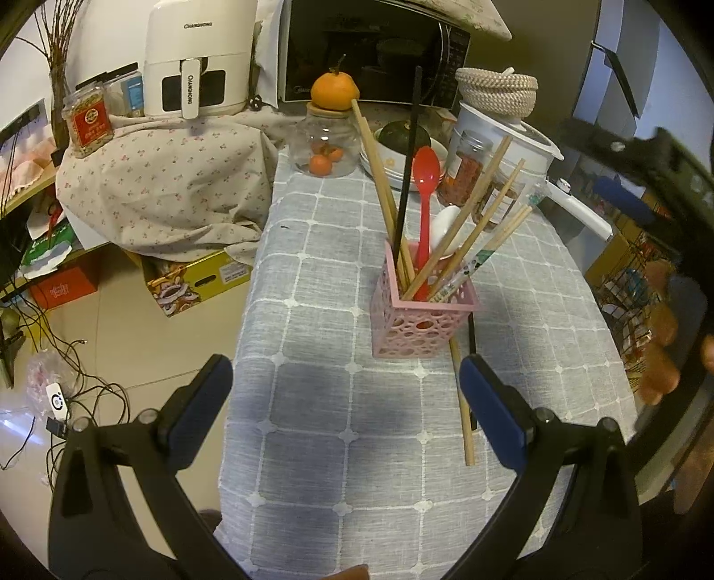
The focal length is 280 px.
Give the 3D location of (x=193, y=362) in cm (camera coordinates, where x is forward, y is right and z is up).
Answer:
(53.7, -34.3, -18.6)

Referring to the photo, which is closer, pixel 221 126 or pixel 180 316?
pixel 221 126

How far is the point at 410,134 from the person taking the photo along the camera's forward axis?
0.561 feet

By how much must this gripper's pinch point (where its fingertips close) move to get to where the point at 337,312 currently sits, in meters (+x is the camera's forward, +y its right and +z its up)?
(0.173, -0.008, 0.000)

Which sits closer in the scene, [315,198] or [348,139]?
[315,198]

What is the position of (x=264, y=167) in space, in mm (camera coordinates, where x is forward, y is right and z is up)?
(510, -164, 231)

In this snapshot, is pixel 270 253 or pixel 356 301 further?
pixel 270 253

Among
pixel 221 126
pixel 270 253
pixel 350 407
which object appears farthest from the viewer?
pixel 221 126

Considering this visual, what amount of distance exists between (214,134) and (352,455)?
0.555 metres

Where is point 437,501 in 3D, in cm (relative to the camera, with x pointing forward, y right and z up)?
(17.9, 8.4, -20.0)

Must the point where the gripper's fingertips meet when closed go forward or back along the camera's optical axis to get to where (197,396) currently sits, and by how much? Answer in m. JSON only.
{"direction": "back", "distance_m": 0.055}

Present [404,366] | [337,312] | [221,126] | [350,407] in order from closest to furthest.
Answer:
[350,407] → [404,366] → [337,312] → [221,126]

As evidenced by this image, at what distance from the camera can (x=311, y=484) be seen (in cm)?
18.4

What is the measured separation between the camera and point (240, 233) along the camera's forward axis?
58.2cm

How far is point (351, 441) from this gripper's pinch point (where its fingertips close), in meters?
0.138

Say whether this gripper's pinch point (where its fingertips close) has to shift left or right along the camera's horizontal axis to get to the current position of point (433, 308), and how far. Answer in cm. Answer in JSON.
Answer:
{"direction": "right", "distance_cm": 6.7}

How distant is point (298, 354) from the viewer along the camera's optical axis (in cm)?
26.5

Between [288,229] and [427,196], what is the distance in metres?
0.210

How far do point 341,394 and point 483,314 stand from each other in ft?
0.698

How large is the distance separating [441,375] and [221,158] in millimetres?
508

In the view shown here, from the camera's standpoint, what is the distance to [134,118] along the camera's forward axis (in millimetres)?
359

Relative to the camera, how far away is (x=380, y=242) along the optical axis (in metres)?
0.385

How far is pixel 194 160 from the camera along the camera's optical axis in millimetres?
425

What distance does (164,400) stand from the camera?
46.6cm

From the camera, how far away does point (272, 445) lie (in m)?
0.203

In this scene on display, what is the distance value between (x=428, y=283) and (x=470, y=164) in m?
0.285
